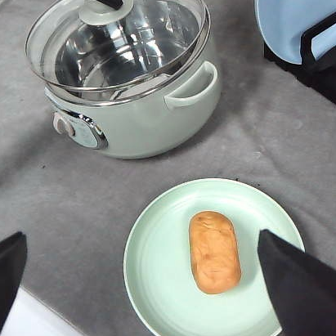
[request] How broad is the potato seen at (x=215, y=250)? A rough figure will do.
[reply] 50 millimetres
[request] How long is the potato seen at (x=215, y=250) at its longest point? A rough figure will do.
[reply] 89 millimetres
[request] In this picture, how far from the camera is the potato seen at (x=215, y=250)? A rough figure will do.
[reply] 392 millimetres
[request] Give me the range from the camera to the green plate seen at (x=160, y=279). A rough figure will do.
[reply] 431 millimetres
